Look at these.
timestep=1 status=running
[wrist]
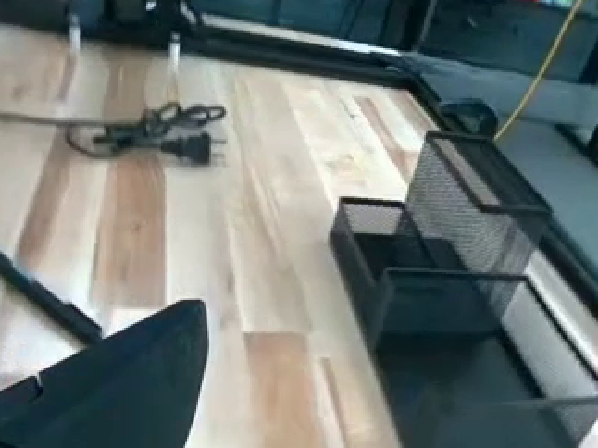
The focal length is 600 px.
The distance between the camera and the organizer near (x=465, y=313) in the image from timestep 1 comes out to 0.39 m.
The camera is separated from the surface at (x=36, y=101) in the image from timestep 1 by 0.56 m.
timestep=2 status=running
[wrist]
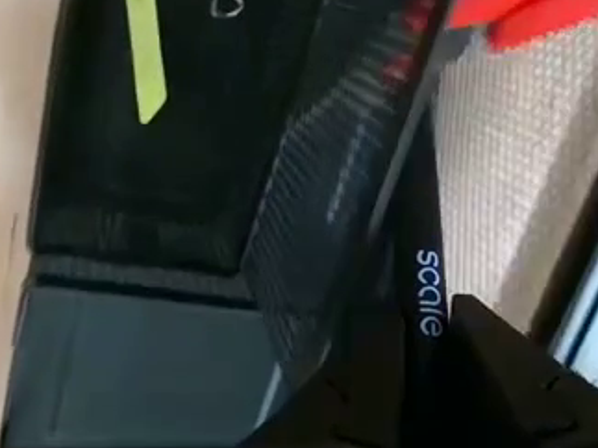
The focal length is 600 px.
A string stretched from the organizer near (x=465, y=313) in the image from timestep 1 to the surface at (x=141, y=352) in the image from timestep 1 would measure 0.34 m.
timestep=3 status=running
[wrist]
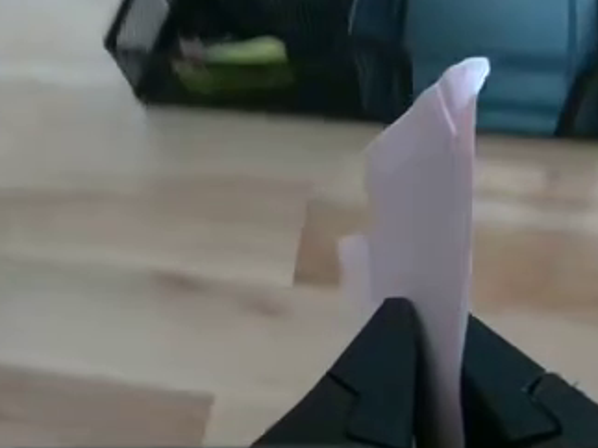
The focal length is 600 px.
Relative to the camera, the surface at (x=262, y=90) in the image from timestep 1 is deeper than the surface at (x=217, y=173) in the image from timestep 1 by 0.18 m.
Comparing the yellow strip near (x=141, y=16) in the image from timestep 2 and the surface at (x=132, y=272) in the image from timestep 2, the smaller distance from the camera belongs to the yellow strip near (x=141, y=16) in the image from timestep 2.
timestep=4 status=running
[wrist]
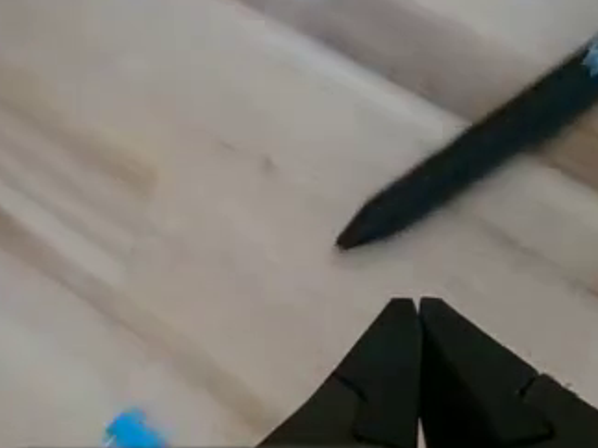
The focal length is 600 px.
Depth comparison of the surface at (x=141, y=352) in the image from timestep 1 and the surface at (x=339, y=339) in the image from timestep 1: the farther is the surface at (x=339, y=339) in the image from timestep 1.
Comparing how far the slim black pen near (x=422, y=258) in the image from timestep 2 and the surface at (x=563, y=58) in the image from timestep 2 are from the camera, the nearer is the slim black pen near (x=422, y=258) in the image from timestep 2.
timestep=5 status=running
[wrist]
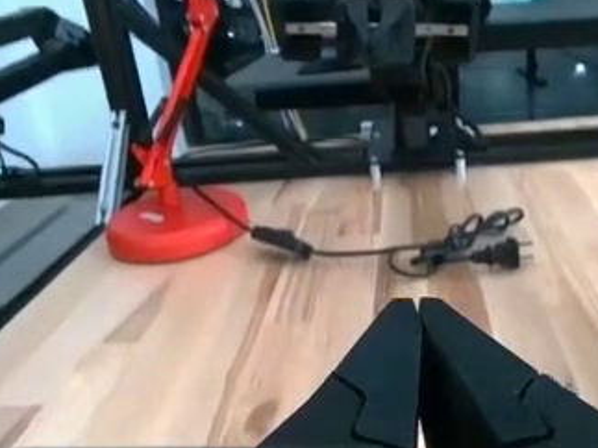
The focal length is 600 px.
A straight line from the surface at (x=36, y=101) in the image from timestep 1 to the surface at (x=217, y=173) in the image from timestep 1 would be 0.18 m long.
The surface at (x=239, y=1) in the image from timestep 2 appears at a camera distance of 0.17 m.
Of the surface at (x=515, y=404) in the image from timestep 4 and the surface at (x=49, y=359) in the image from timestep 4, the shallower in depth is the surface at (x=515, y=404) in the image from timestep 4.
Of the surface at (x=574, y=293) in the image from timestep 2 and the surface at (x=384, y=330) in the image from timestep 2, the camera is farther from the surface at (x=574, y=293) in the image from timestep 2.
